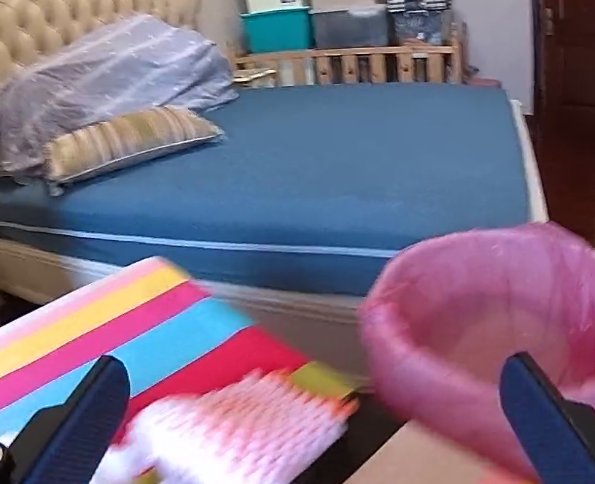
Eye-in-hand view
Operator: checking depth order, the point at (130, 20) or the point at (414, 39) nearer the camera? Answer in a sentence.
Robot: Measured from the camera, the closer of the point at (130, 20) and the point at (414, 39) is the point at (130, 20).
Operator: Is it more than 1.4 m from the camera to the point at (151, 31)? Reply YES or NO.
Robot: YES
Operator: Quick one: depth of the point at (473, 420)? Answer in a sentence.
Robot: The z-distance from the camera to the point at (473, 420) is 0.24 m.
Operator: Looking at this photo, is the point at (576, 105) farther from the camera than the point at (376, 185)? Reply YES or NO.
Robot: YES
